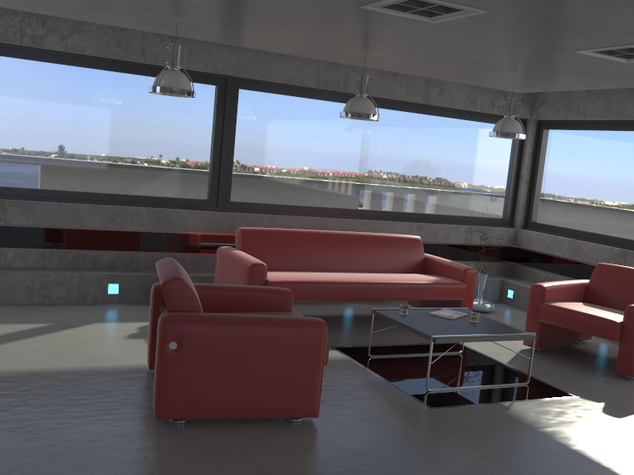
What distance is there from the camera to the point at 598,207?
898 cm

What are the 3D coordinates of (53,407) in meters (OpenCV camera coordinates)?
(-1.63, 1.05, 4.59)

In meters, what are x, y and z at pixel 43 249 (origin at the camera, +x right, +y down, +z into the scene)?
(-2.76, 0.13, 7.53)

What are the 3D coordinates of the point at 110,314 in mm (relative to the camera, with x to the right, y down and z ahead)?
(-1968, 739, 7093)

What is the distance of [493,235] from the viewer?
32.5 feet

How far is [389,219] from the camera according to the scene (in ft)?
30.4

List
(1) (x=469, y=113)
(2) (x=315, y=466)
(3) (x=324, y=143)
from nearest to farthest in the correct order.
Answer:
(2) (x=315, y=466)
(3) (x=324, y=143)
(1) (x=469, y=113)

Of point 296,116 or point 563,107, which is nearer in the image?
point 296,116

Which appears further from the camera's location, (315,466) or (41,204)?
(41,204)

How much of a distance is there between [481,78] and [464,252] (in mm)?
2880

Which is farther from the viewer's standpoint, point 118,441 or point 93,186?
point 93,186

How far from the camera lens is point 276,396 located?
15.0ft

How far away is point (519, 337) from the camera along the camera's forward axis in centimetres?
584

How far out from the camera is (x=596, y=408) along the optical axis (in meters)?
5.51

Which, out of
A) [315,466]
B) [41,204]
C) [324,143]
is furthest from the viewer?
[324,143]

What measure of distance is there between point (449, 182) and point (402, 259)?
5.97 feet

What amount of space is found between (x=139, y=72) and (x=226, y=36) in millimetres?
1686

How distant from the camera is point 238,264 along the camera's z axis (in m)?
6.99

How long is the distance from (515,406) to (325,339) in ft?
5.65

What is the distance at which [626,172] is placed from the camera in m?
8.62

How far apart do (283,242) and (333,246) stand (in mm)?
578

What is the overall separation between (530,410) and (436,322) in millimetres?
1092

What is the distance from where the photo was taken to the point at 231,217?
8.32 m
